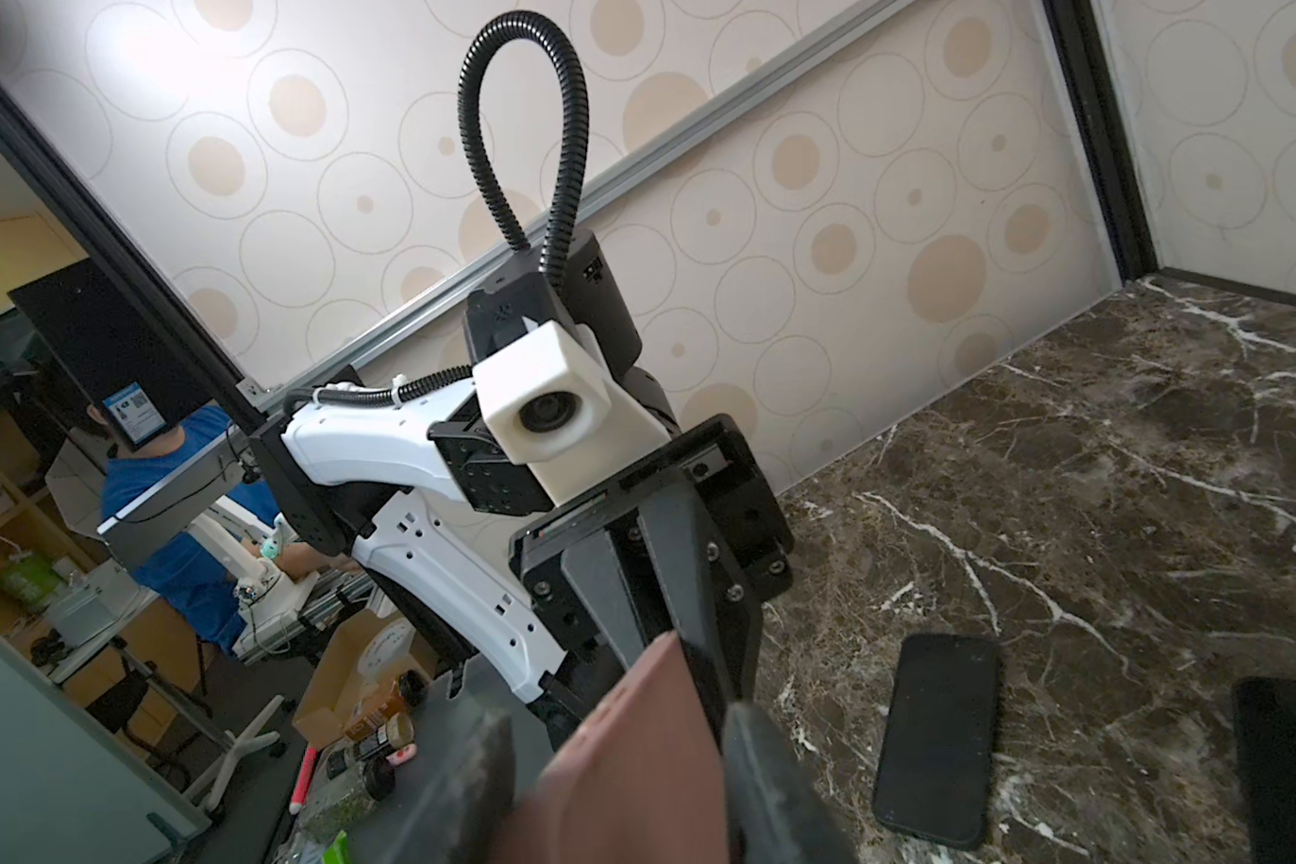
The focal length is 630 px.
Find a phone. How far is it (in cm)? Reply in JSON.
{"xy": [934, 776], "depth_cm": 45.1}
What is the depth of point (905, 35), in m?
0.72
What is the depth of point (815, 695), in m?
0.56
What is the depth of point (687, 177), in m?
0.74
